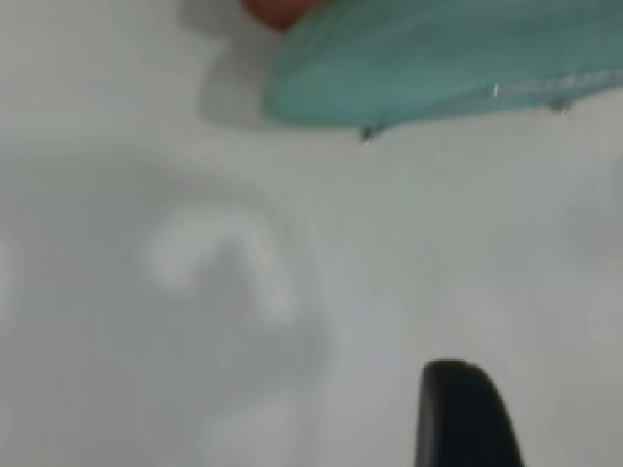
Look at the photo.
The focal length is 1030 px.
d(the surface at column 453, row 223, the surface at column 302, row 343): 77 millimeters
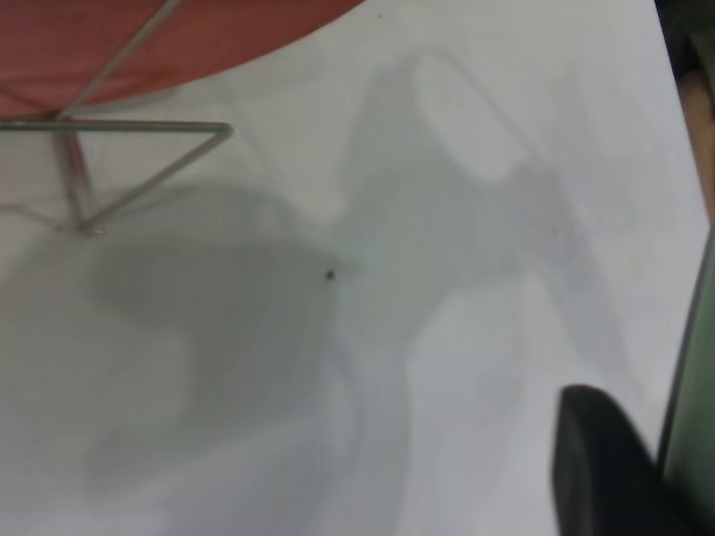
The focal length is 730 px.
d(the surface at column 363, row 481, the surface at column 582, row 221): 160 millimeters
